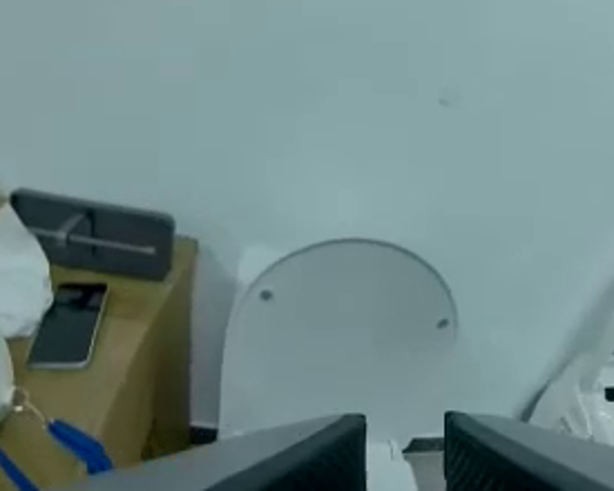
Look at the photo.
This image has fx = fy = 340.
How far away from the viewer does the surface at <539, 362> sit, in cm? Approx. 87.2 cm
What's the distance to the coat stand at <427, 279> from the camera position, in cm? Can't see any coat stand
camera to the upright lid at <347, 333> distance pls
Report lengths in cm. Approx. 50.1 cm
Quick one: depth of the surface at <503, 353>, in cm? Approx. 85.3 cm
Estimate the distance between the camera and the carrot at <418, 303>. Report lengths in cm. Not in the image
